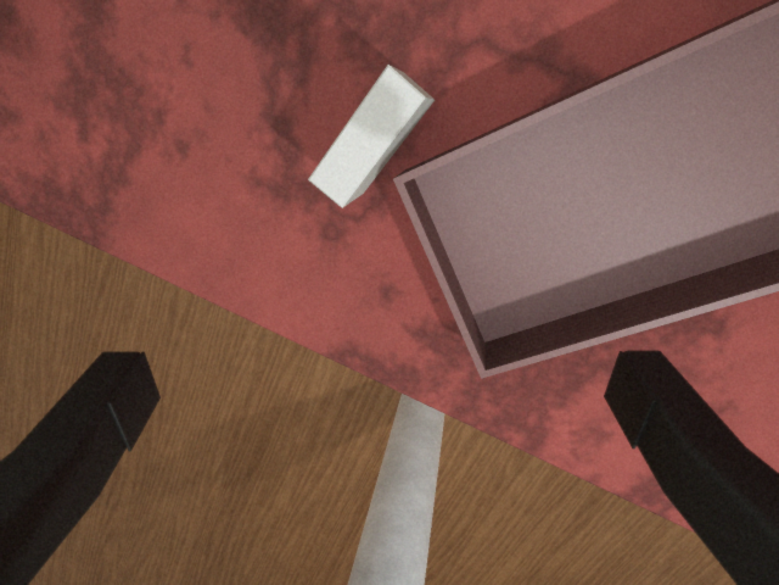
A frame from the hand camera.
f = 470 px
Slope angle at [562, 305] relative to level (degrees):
0
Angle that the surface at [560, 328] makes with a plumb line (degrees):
0
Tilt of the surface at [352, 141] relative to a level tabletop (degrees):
0
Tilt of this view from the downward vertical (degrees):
23
